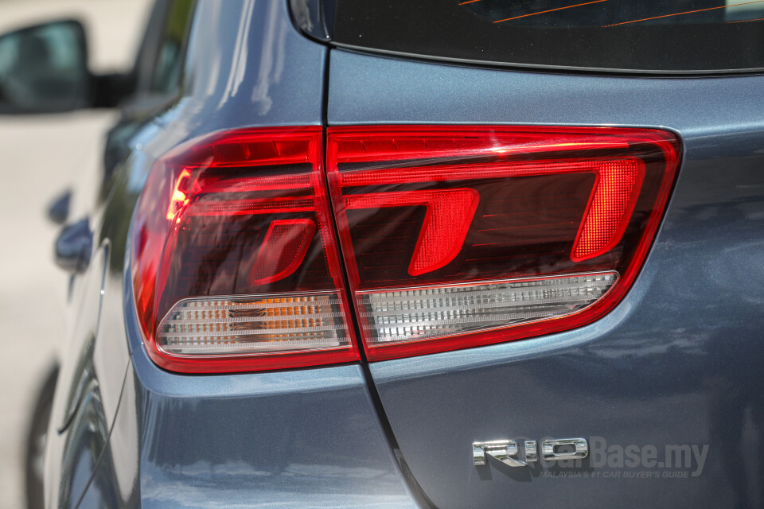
the red tail light lens at x=492, y=228 distance to camera - 0.835 meters
larger object (the clear lens section at x=475, y=305 vs the chrome badge lettering at x=530, y=450) - The clear lens section
the chrome badge lettering at x=530, y=450 depth value - 0.845 meters
the red tail light lens at x=492, y=228 actual length - 0.248 meters
